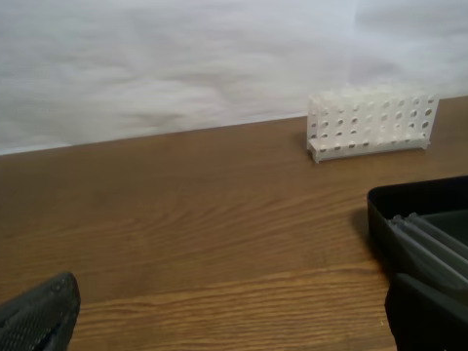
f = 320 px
Based on this wrist cam shot, is the test tubes at (432, 250) left of where the TCP is now? Answer yes or no.
=> No.
Along the gripper's pointing direction, would the test tubes at (432, 250) lie beyond a 4 inches advance? Answer yes or no.
=> Yes.
